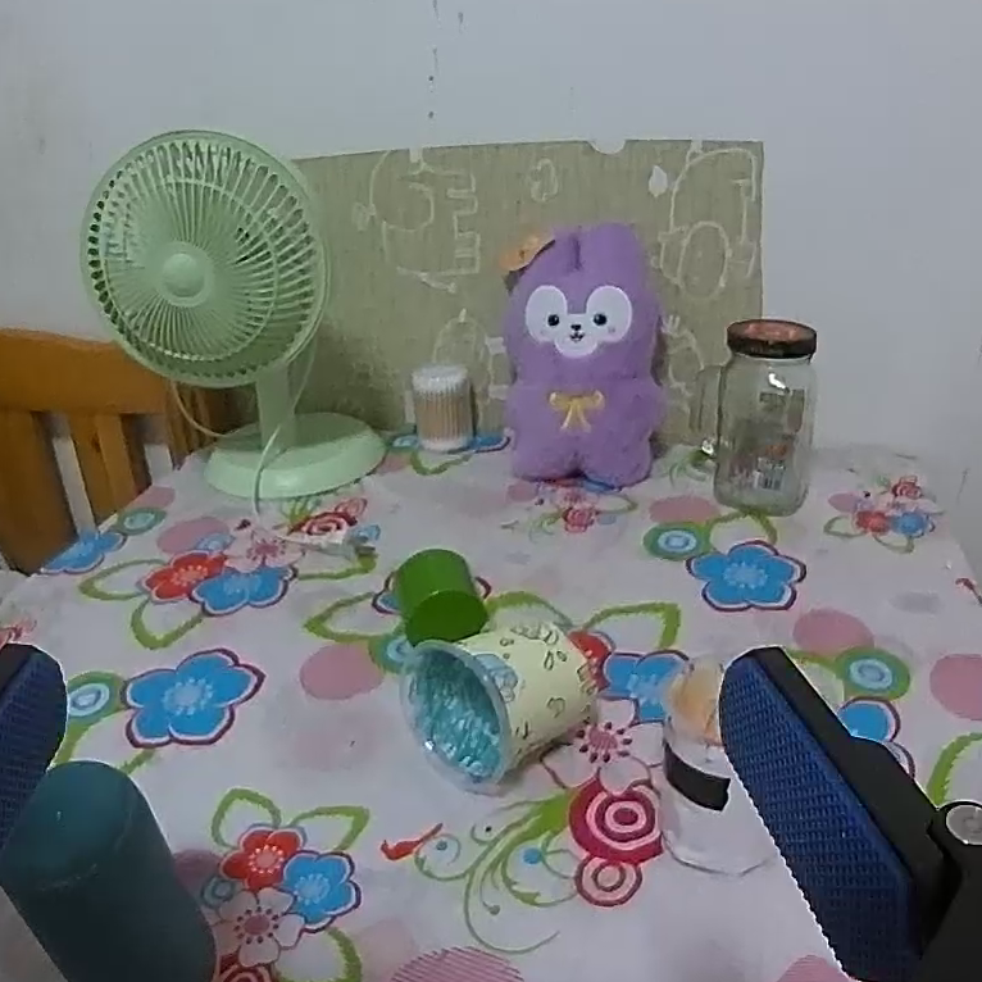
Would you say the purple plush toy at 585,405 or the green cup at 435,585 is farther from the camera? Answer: the purple plush toy
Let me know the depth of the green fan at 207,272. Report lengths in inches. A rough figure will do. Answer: 23 in
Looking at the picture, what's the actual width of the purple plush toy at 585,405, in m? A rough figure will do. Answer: 0.12 m
